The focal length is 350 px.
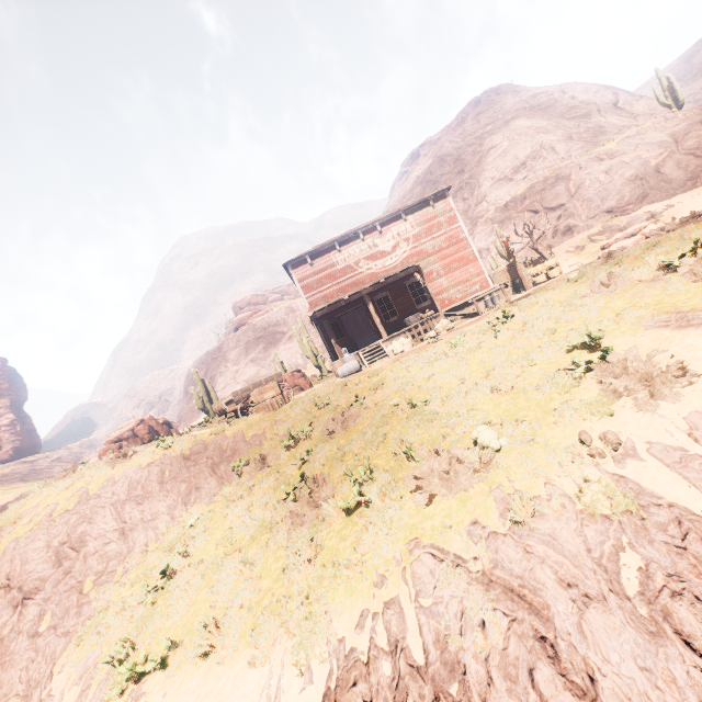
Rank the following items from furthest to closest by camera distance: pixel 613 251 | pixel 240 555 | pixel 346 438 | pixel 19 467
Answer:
1. pixel 19 467
2. pixel 613 251
3. pixel 346 438
4. pixel 240 555

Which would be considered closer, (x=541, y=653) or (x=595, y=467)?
(x=541, y=653)

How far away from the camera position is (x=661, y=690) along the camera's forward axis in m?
3.25

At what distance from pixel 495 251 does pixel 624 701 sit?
119 feet

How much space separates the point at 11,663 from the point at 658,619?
12.1 m

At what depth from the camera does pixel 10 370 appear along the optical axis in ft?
204

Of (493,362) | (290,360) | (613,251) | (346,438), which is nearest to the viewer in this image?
(493,362)

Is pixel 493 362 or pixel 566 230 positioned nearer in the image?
pixel 493 362

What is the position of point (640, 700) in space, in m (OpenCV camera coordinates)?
(2.69, 3.25, 3.27)

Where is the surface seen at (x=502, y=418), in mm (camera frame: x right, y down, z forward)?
(2847, 1264, 6578)

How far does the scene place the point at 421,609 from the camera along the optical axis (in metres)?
4.50

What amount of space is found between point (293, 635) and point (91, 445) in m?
79.3

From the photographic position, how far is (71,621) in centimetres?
841

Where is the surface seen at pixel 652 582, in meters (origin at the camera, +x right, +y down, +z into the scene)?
(3.21, 2.47, 3.74)

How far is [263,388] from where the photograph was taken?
15414mm

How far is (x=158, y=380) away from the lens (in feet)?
240

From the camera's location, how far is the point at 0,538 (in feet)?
34.6

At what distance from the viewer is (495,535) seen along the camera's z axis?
15.7 ft

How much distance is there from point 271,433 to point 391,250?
12328mm

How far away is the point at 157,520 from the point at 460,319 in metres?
15.6

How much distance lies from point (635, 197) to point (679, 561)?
31.4 meters

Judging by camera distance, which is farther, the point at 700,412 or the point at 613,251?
the point at 613,251

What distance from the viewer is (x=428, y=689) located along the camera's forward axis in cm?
389
